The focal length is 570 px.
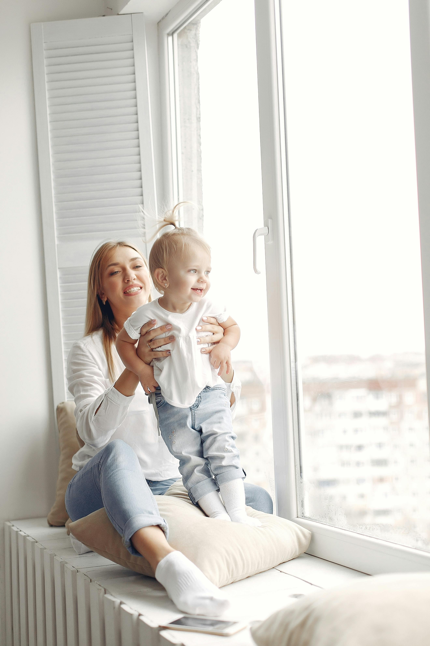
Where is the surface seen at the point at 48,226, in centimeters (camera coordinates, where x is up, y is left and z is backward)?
(38, 65, -221)

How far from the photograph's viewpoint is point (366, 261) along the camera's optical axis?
1294 mm

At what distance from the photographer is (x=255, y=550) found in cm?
127

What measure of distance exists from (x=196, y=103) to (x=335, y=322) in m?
1.19

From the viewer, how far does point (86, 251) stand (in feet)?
7.27

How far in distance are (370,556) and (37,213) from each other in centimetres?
172

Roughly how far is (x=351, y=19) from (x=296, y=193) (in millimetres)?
437

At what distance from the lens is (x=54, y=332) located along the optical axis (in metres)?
2.21

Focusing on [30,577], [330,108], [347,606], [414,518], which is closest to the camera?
[347,606]

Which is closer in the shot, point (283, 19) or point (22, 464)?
point (283, 19)

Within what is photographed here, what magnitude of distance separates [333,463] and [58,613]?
81 cm

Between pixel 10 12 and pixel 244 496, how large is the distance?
204 centimetres

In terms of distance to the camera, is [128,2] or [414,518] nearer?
[414,518]

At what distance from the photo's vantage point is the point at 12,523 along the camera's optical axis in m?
2.10

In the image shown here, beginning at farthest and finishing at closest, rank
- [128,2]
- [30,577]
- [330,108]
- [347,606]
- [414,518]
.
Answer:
[128,2] → [30,577] → [330,108] → [414,518] → [347,606]

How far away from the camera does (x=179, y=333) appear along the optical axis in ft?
4.68

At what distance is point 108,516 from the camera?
1.27 metres

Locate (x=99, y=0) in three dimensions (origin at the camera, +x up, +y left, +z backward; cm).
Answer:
(132, 48, -232)

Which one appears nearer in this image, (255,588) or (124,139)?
(255,588)

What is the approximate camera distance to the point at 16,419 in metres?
2.18

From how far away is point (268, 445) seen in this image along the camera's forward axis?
180cm

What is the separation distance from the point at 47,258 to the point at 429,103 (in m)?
1.56

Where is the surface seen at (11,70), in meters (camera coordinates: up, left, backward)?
(0.99, 0.80, -2.21)
